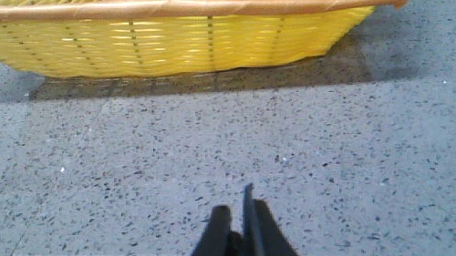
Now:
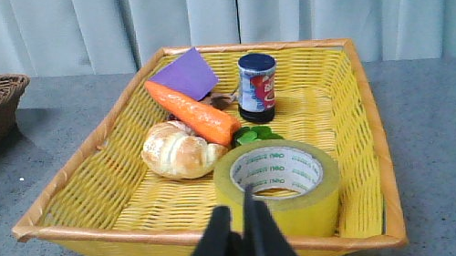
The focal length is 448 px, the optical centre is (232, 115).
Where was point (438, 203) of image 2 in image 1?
[443, 8]
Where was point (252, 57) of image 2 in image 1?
out of view
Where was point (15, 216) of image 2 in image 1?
out of view
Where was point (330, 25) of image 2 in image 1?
out of view
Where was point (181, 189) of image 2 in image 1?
hidden
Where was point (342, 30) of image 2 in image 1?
out of view
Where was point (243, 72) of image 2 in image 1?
out of view
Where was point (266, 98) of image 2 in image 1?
out of view
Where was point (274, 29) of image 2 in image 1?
out of view
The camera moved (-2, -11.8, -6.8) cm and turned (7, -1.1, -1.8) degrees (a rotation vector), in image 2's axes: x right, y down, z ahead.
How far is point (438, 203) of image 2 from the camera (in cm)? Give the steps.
Match in image 1: (443, 8)
Lens distortion: small
With the camera's turn undone = (443, 8) rotated by (-7, 1.1, 1.8) degrees = (452, 70)
Shift in y = 70 - 203 = -133 px
Pixels from centre = 70 - 115 = -45 px
Depth = (focal length × move down - pixels from centre × move ahead) / shift = (448 × (-11.8) - (-45) × (-6.8)) / (-133) = (-5286.4 - 306) / (-133) = -5592.4 / (-133) = 42.0 cm
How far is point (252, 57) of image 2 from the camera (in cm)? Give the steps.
Match in image 1: out of view, so can't triangulate
Depth ≈ 58.0 cm
